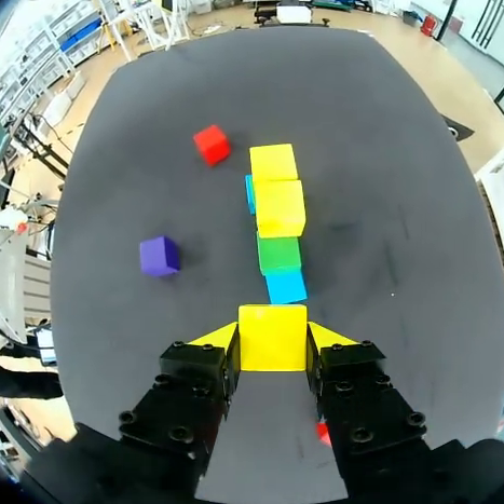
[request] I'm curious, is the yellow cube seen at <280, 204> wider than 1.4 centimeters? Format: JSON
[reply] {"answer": true}
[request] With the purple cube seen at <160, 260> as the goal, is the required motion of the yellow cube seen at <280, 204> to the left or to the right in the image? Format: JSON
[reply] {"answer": "left"}
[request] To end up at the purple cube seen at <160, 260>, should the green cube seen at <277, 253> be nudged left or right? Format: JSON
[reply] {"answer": "left"}
